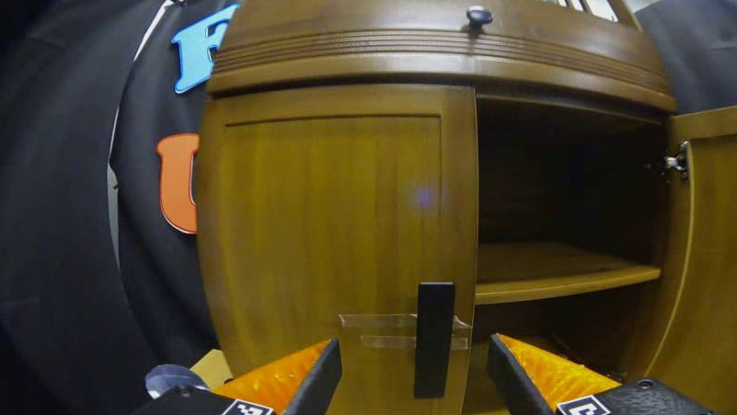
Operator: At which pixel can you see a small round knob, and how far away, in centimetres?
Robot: (x=478, y=17), 20.2 cm
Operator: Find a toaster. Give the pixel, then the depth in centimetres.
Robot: I can't see the toaster here.
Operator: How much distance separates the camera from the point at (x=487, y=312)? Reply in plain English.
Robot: 56.0 cm from the camera.
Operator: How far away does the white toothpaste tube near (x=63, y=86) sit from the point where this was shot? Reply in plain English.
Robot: I can't see the white toothpaste tube here.
